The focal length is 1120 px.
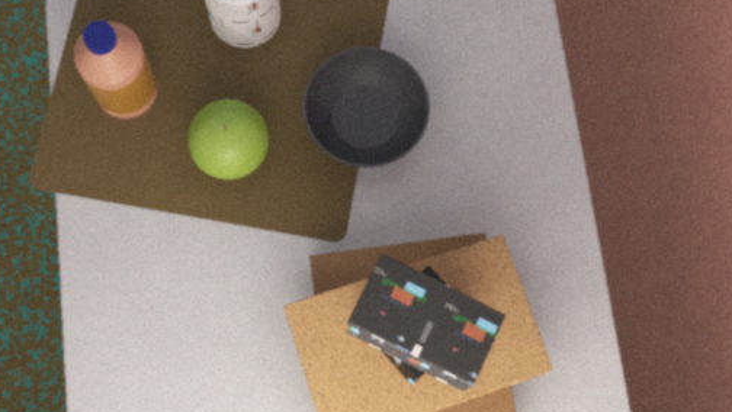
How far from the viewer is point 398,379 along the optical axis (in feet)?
3.403

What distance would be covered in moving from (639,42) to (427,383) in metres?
0.835

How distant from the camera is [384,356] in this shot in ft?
3.417

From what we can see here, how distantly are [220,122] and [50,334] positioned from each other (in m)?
1.076

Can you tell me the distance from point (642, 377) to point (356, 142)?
91.0 centimetres

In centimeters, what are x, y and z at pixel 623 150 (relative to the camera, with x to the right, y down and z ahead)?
(42.0, -9.1, 182.3)

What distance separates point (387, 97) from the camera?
119.6cm

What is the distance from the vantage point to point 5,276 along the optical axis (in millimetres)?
2068

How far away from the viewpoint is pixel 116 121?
1.184 m

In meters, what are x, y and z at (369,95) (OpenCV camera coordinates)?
(0.004, -0.119, 1.197)

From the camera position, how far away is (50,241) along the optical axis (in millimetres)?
2085

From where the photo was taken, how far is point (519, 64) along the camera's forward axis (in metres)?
1.217

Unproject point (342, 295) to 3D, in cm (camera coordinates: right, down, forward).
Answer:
(-2.2, 8.3, 105.3)

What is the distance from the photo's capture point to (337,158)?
1.142 metres

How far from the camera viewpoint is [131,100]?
1140mm
